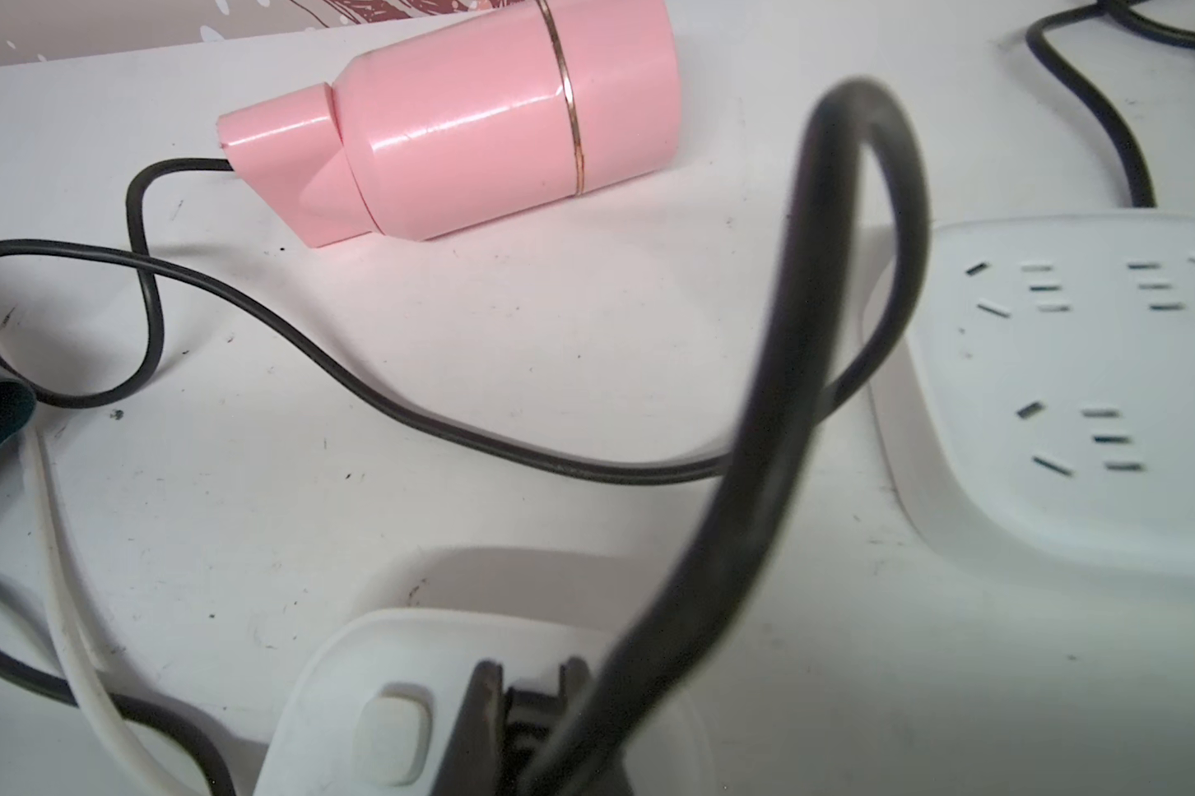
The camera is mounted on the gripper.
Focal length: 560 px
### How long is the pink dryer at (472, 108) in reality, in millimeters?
about 155 millimeters

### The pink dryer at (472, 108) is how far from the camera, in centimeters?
about 18.8 centimeters

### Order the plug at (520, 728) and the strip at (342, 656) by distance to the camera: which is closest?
the plug

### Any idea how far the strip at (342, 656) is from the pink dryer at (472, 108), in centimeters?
about 15.9 centimeters

